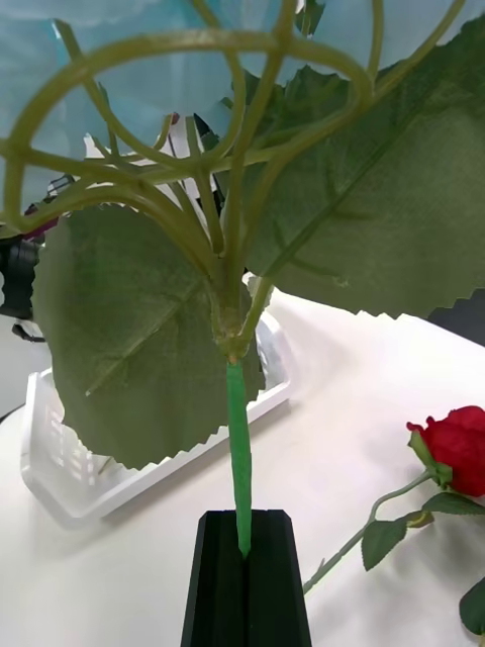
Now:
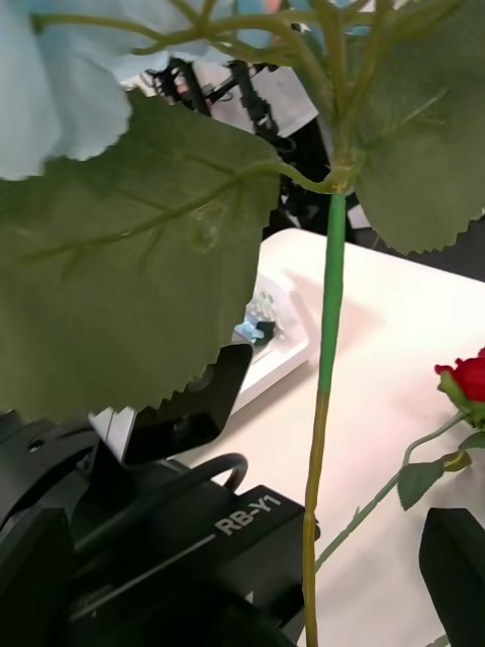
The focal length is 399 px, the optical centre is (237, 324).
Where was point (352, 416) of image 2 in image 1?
[326, 460]
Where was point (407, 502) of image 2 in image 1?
[369, 563]
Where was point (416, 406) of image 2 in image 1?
[388, 457]
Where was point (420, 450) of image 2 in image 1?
[387, 506]
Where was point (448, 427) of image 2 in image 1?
[416, 484]
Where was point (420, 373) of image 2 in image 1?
[395, 425]
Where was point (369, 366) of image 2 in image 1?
[346, 411]
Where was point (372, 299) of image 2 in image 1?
[355, 342]
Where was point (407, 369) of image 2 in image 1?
[383, 418]
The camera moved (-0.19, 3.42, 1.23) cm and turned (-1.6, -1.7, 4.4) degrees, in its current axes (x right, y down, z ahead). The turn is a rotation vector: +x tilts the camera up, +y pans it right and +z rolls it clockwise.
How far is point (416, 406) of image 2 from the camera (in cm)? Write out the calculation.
Match in image 1: (388, 457)
Lens distortion: small
Corrected for the turn = (388, 457) rotated by (1.6, 1.7, -4.4) degrees = (410, 434)
Shift in y = 434 - 406 = 28 px
Pixels from centre = 434 - 324 = 110 px
Depth = (focal length × move down - pixels from centre × move ahead) / shift = (399 × 3.42 - 110 × 1.23) / 28 = (1364.58 - 135.3) / 28 = 1229.28 / 28 = 43.9 cm
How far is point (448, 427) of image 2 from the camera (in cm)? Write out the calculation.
Match in image 1: (416, 484)
Lens distortion: small
Corrected for the turn = (416, 484) rotated by (1.6, 1.7, -4.4) degrees = (440, 459)
Shift in y = 459 - 427 = 32 px
Pixels from centre = 459 - 324 = 135 px
Depth = (focal length × move down - pixels from centre × move ahead) / shift = (399 × 3.42 - 135 × 1.23) / 32 = (1364.58 - 166.05) / 32 = 1198.53 / 32 = 37.5 cm
